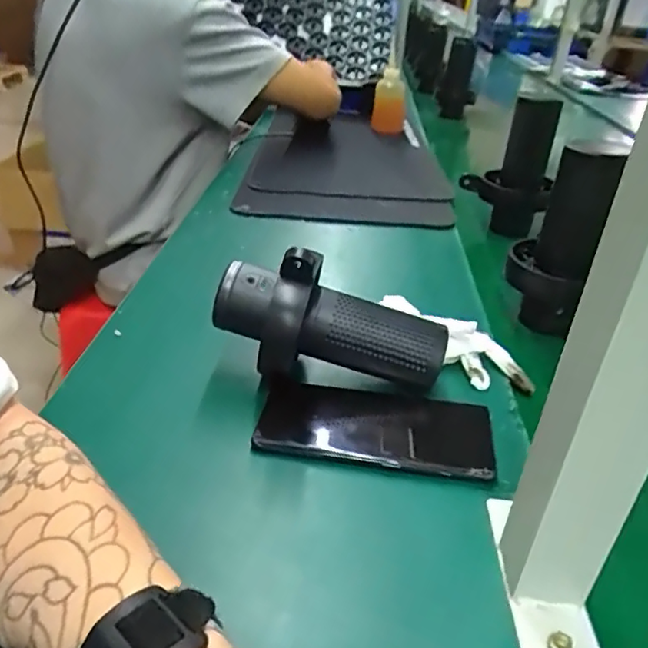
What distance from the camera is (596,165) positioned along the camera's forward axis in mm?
454

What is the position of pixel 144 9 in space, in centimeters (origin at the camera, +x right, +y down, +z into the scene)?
(-23.9, -41.9, 77.4)

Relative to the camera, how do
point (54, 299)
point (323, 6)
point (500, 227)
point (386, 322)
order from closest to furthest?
point (386, 322) < point (500, 227) < point (54, 299) < point (323, 6)

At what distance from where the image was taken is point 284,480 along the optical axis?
0.381 meters

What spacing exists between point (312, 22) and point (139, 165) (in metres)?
0.567

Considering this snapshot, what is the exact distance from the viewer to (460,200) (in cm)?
76.8

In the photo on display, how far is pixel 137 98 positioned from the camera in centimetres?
81.0

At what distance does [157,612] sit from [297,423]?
236 millimetres

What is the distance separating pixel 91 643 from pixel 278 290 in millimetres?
245

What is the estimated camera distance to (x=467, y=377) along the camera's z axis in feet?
1.518

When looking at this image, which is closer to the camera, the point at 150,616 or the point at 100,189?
the point at 150,616

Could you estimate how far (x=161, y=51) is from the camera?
785 millimetres

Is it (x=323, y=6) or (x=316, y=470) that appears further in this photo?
(x=323, y=6)

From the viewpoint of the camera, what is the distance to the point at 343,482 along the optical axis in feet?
1.239

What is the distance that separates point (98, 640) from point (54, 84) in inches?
32.46

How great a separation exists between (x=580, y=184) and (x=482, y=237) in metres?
0.250

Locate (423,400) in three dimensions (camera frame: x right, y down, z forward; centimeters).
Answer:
(7.5, 5.7, 43.4)

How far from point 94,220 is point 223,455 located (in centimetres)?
65.6

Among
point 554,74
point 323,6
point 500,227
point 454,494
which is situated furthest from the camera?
point 554,74

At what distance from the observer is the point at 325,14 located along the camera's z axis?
1.204 meters

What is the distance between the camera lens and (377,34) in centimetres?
115.4

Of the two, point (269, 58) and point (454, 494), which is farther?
point (269, 58)

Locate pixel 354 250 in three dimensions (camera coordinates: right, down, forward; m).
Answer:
(0.038, -0.092, 0.725)
